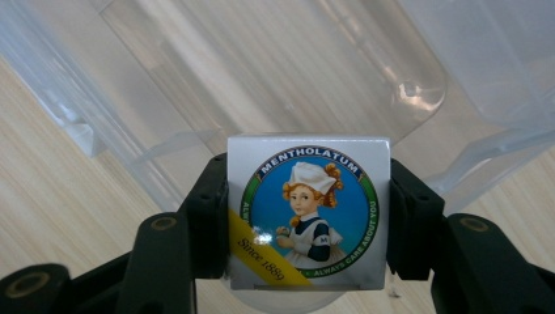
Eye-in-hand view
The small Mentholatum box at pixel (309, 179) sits 8.0 centimeters from the camera.
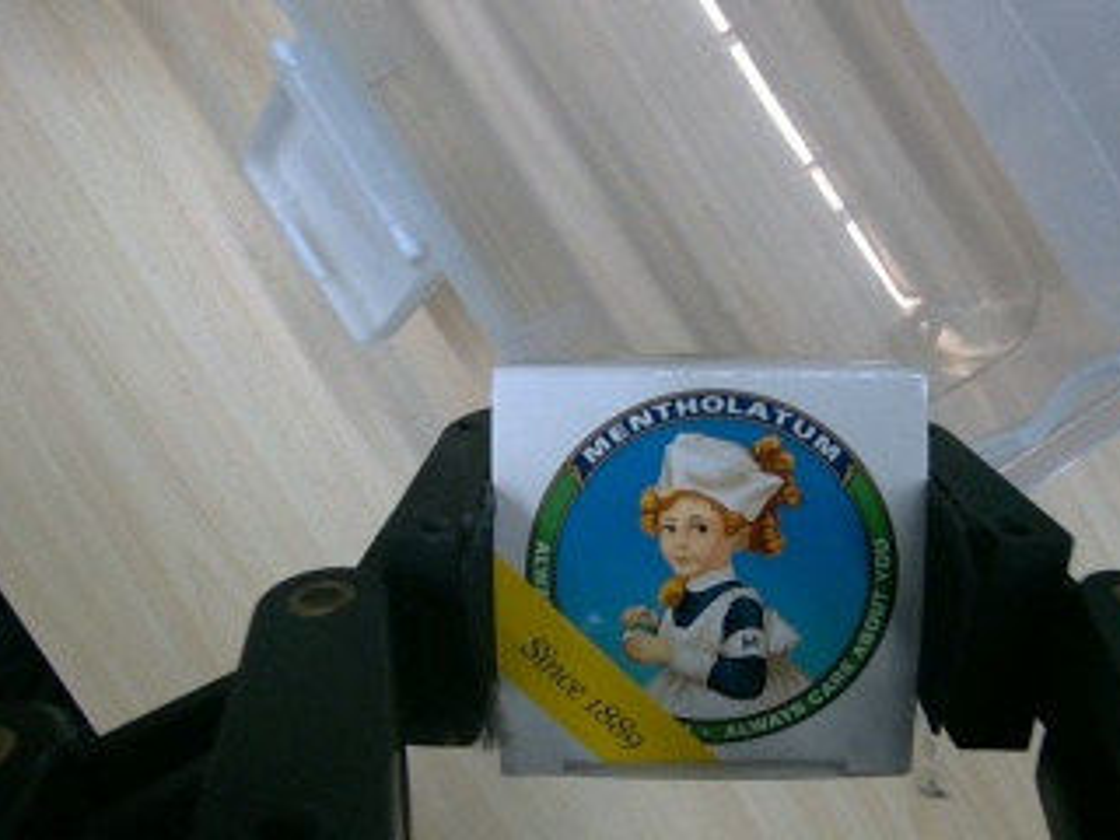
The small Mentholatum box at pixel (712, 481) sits 8.1 centimeters from the camera.
